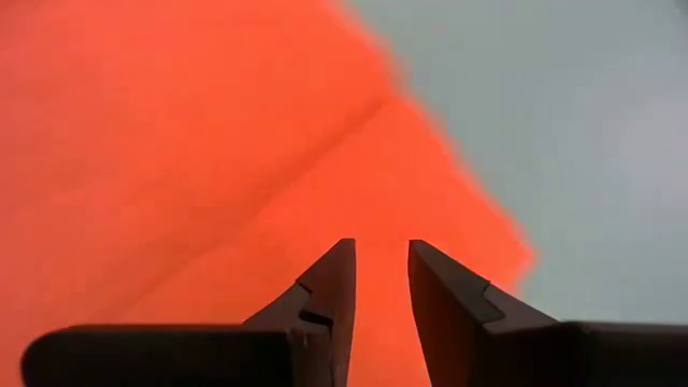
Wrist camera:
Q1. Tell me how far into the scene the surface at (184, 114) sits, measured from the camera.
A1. 0.182 m

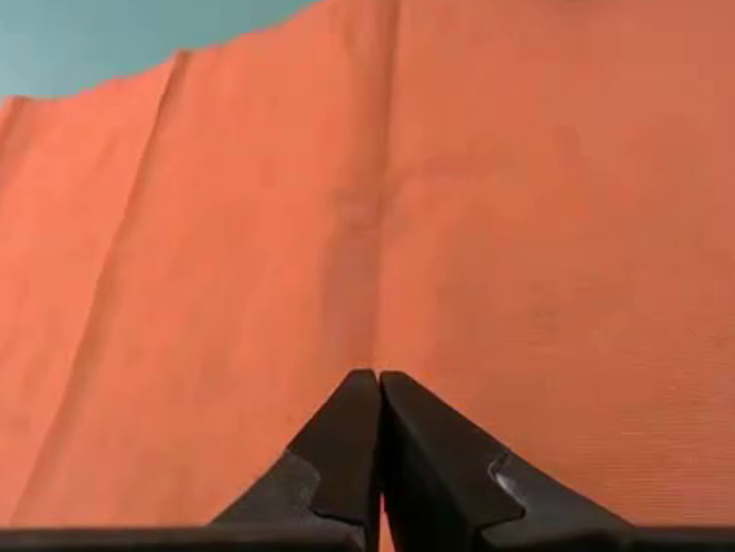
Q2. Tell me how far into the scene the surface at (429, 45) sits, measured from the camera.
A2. 0.245 m

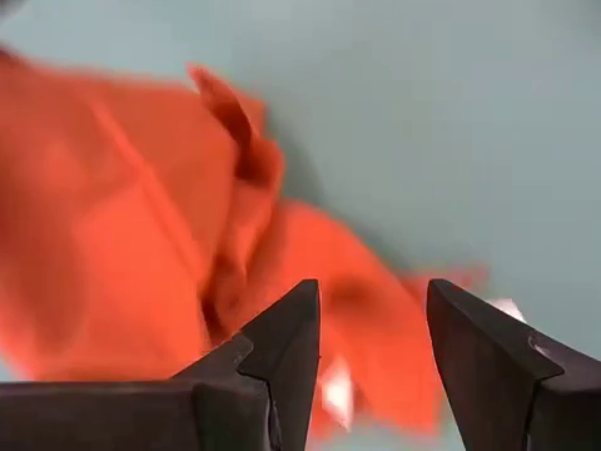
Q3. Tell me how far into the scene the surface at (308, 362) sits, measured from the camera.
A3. 0.088 m

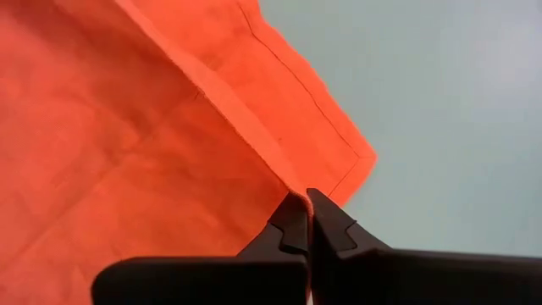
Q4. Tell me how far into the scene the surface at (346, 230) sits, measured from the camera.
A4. 0.069 m

